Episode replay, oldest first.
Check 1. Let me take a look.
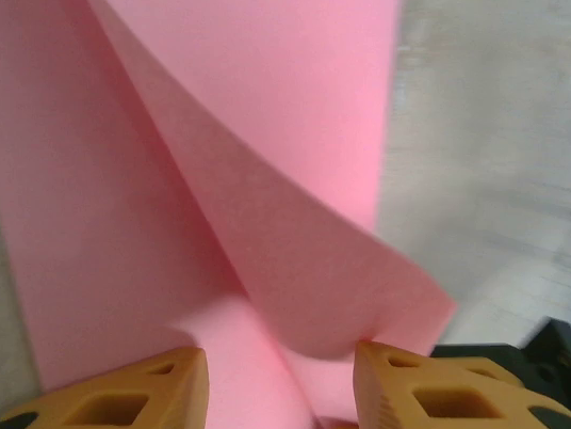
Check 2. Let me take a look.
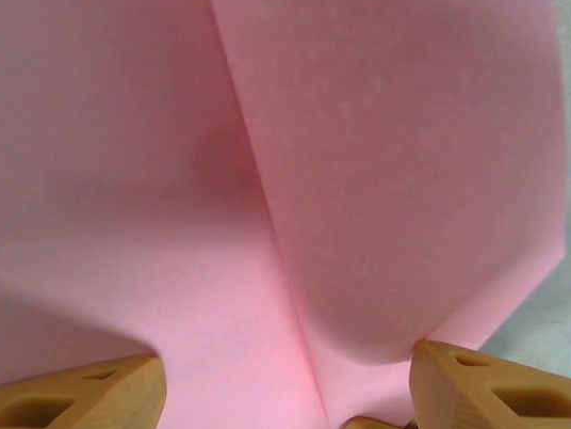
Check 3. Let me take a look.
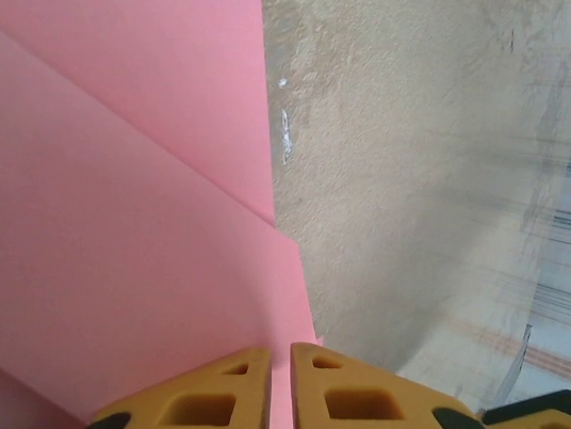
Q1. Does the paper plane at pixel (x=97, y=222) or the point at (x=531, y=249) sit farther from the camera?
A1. The point at (x=531, y=249) is the more distant one.

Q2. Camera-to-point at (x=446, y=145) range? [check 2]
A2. 9.1 cm, roughly.

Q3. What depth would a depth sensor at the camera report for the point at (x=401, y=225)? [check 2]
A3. The point at (x=401, y=225) sits about 9.6 cm away.

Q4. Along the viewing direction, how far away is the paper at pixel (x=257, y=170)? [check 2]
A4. Its depth is about 7.2 cm.

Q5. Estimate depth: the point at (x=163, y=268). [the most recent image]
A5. 7.3 cm, roughly.

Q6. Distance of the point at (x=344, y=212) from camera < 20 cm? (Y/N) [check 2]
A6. Y

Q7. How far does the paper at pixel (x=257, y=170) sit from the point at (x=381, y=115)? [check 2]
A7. I'd say 2.7 cm.

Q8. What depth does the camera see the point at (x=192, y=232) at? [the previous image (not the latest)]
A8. Maybe 7.1 cm.

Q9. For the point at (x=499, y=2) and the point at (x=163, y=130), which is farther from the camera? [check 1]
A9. That's the point at (x=499, y=2).

